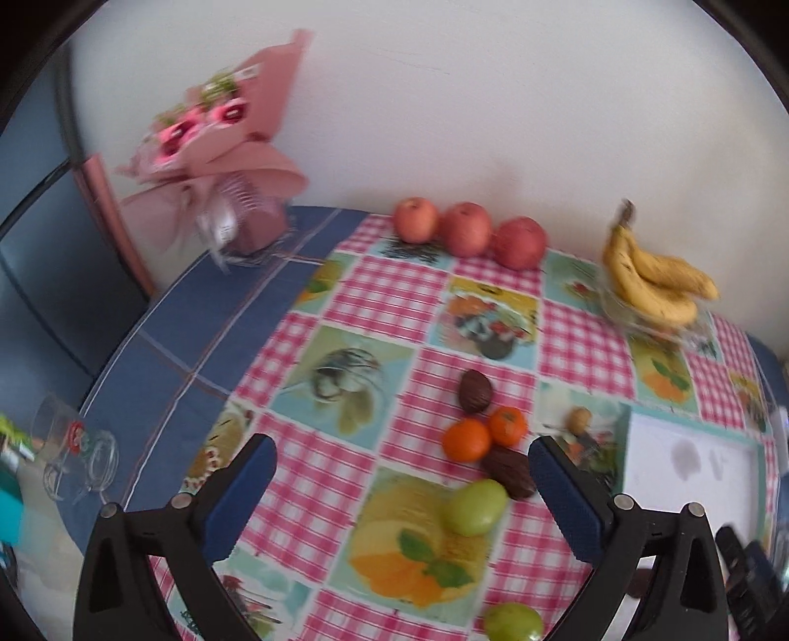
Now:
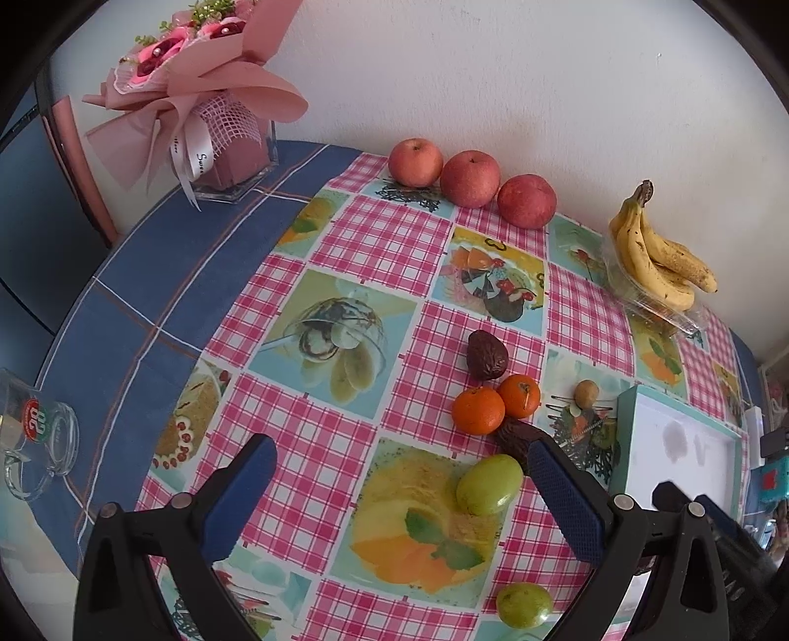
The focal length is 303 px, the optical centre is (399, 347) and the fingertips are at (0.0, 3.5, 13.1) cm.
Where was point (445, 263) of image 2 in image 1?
[441, 312]
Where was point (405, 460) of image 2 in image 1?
[400, 486]
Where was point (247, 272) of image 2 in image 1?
[269, 328]
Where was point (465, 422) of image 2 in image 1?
[453, 450]
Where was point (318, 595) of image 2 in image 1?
[316, 603]
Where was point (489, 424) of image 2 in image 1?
[474, 451]
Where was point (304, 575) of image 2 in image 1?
[306, 583]
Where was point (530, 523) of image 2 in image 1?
[520, 546]
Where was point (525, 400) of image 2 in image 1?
[507, 428]
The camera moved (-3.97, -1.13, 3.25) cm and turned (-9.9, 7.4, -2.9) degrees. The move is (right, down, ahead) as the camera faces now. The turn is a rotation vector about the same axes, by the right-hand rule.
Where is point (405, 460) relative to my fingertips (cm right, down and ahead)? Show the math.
Same point in image 1: (400, 486)
Lens distortion: small
Without the rotation = (400, 486) rotated by (9.9, -7.4, 2.9) degrees = (356, 427)
Shift in x = 356 − 405 = -49 px
Pixels from centre = 356 − 399 = -43 px
Depth = (focal length × move right − pixels from centre × move ahead) / shift = (303 × (-3.97) − (-43) × 3.25) / (-49) = (-1202.91 − (-139.75)) / (-49) = -1063.16 / (-49) = 21.7 cm
Right of the camera ≈ 0.4 cm
Down from the camera ≈ 8.5 cm
Offset = (right, down, depth) − fingertips = (0.4, 8.5, 21.7) − (0.0, 3.5, 13.1) = (0.4, 5.0, 8.6) cm
Between the fingers? no
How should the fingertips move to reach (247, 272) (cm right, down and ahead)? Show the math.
Same point in image 1: (269, 328)
Lens distortion: too large to triangulate
Estimated depth ≈ 27.4 cm
Right of the camera ≈ -15.5 cm
Down from the camera ≈ -7.6 cm
Offset = (right, down, depth) − fingertips = (-15.5, -7.6, 27.4) − (0.0, 3.5, 13.1) = (-15.5, -11.1, 14.3) cm
Between the fingers? no
